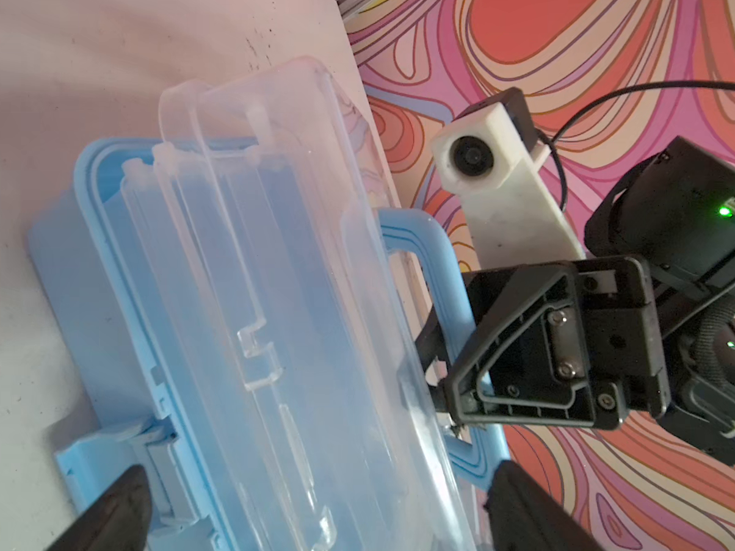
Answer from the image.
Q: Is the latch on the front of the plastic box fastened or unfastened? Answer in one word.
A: Unfastened
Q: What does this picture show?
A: A black robot gripper is at the handle of a light blue plastic box with a clear lid, on a white surface beside a colourful swirly pattern.
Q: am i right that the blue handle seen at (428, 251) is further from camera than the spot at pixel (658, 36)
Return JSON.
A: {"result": false}
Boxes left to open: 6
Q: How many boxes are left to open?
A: There are 6 boxes left to open.
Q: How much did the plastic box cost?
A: I can't tell the price of the box from the photo.
